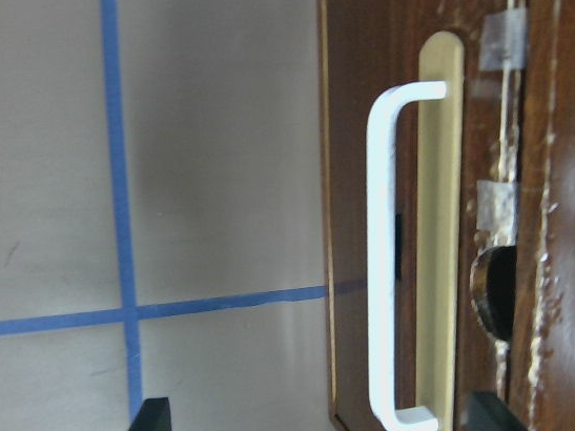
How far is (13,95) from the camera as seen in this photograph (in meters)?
0.315

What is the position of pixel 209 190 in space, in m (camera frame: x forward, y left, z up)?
(0.363, 0.057, 0.018)

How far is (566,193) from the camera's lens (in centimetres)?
17.9

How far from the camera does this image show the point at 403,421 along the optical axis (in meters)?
0.239

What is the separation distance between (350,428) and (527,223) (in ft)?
0.846

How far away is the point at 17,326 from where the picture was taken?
0.338 metres

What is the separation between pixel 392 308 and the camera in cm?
23.4

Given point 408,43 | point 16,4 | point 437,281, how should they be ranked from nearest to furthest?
point 437,281, point 408,43, point 16,4

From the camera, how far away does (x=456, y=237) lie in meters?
0.216

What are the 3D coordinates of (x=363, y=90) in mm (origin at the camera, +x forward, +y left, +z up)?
(305, -46, 77)

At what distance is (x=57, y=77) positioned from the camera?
321 mm

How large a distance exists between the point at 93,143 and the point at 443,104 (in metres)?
0.231

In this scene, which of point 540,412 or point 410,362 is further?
point 410,362

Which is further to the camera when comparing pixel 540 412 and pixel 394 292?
pixel 394 292

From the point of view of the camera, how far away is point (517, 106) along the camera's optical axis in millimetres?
180

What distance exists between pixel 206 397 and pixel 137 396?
53mm

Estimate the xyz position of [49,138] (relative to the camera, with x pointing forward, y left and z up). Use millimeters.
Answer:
(325, 157, 51)

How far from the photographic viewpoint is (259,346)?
392 mm

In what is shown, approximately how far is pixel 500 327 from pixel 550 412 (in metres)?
0.039

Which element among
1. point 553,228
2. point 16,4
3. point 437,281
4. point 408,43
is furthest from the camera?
point 16,4

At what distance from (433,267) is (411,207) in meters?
0.033

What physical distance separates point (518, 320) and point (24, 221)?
30.3 centimetres

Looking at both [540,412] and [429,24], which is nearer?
[540,412]
